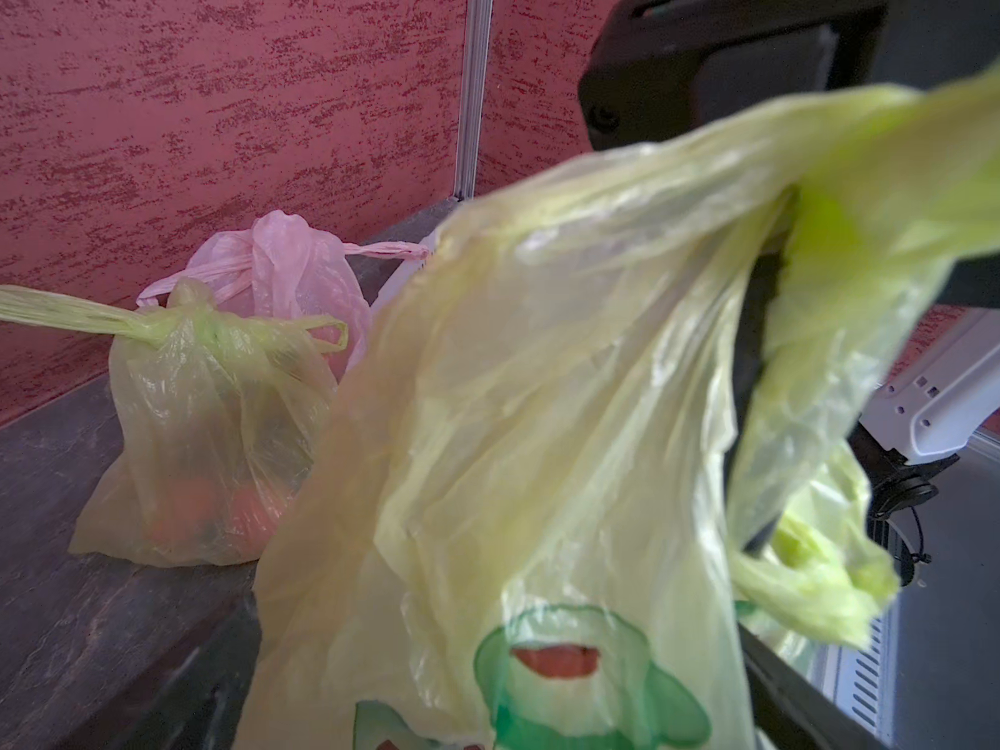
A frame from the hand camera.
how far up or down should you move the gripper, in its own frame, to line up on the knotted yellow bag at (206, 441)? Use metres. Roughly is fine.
0.10 m down.
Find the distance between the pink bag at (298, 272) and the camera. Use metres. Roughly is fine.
0.44 m.
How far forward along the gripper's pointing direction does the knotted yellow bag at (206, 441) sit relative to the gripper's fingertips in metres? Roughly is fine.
0.20 m.
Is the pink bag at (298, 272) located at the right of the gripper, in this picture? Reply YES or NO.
NO.
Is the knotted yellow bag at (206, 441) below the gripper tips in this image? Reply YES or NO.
NO.
